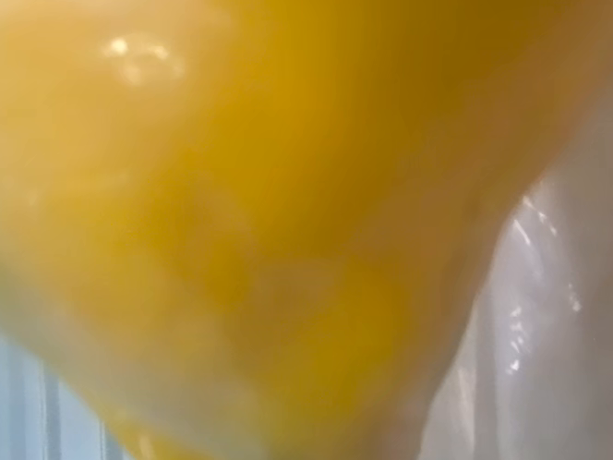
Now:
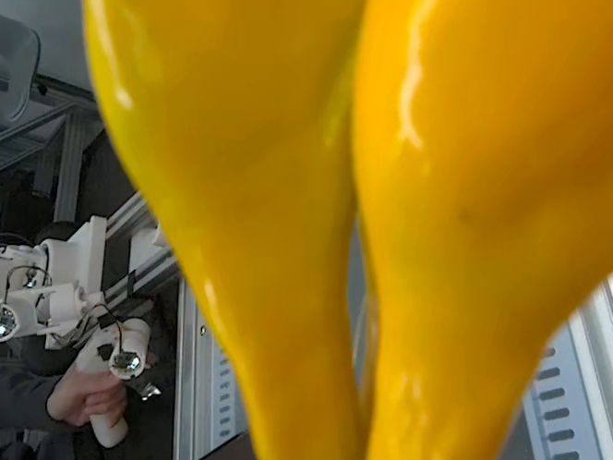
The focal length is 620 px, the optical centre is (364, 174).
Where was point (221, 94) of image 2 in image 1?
moved
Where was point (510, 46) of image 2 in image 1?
moved
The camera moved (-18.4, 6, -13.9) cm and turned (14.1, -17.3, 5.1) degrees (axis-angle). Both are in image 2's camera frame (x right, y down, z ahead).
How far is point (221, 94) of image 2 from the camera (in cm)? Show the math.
In image 1: it moved, so can't triangulate
Depth by eye ≈ 5.3 cm
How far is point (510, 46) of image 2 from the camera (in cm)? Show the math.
In image 1: it moved, so can't triangulate
Depth by eye ≈ 4.5 cm
